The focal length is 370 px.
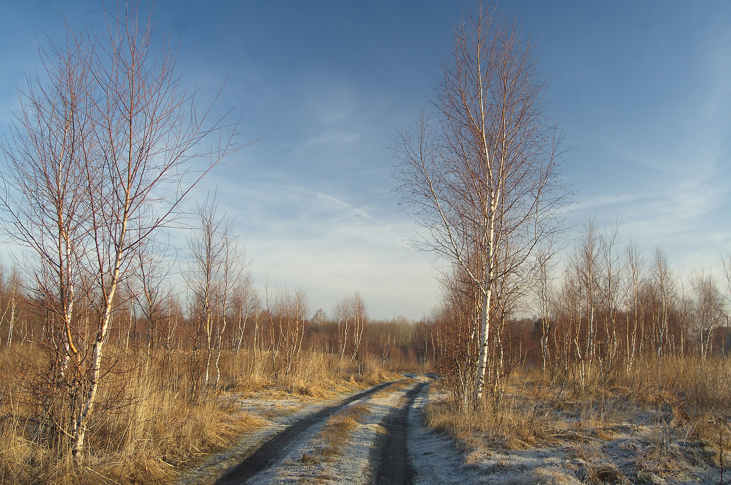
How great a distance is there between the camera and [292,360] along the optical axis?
715 inches

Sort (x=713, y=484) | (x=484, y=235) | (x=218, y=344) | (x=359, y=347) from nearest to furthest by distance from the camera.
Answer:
(x=713, y=484)
(x=484, y=235)
(x=218, y=344)
(x=359, y=347)

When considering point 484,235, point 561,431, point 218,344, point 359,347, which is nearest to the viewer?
point 561,431

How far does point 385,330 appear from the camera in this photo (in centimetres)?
7638

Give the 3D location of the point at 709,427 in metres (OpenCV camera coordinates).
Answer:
(6.49, 3.49, 6.89)

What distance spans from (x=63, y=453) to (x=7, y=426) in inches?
39.6

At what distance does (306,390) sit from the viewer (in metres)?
16.1

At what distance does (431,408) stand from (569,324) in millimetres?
15277

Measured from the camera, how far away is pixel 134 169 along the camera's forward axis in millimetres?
4875

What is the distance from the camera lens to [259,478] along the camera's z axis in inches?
212

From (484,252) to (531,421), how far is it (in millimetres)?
3658

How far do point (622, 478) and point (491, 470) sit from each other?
5.29 feet

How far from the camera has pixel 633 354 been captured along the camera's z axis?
20.6 m

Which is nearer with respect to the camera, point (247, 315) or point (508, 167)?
point (508, 167)

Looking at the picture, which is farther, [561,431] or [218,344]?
[218,344]

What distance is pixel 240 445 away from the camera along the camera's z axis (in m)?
7.29

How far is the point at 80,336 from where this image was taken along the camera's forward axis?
173 inches

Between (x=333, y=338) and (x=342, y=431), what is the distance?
42.4m

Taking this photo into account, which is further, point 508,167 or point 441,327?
point 441,327

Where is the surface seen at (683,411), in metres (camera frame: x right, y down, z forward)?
(7.86, 4.17, 9.05)

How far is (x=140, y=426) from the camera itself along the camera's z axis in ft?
18.8

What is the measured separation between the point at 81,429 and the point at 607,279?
72.7 feet

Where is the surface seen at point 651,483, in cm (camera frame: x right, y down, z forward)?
(360, 304, 460)
